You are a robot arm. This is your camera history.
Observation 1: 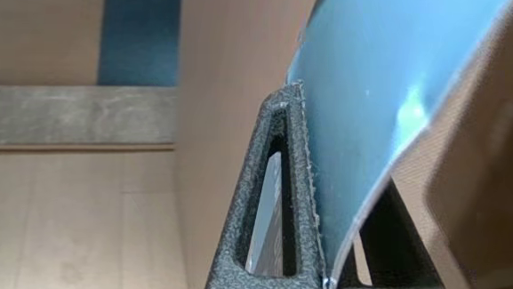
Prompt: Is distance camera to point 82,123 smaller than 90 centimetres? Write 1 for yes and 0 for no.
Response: 0

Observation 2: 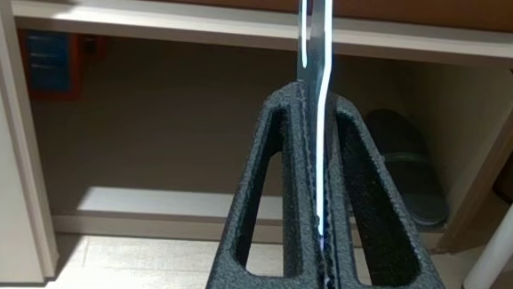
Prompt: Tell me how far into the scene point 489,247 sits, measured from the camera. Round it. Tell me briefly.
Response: About 91 centimetres from the camera.

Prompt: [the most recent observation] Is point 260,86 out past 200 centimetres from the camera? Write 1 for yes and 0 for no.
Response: 0

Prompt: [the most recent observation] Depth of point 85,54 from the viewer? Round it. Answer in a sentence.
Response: It's roughly 114 centimetres from the lens.

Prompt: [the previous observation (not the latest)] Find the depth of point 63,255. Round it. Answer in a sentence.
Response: It's about 114 centimetres away.

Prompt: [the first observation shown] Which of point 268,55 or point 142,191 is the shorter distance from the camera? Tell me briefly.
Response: Point 268,55.

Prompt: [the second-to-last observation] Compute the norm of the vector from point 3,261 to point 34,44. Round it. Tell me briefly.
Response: roughly 72 centimetres

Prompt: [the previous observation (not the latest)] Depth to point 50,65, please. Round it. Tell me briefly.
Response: Maybe 155 centimetres.

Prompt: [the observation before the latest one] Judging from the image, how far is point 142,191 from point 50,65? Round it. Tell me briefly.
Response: roughly 52 centimetres

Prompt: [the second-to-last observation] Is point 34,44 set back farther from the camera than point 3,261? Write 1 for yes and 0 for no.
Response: 1

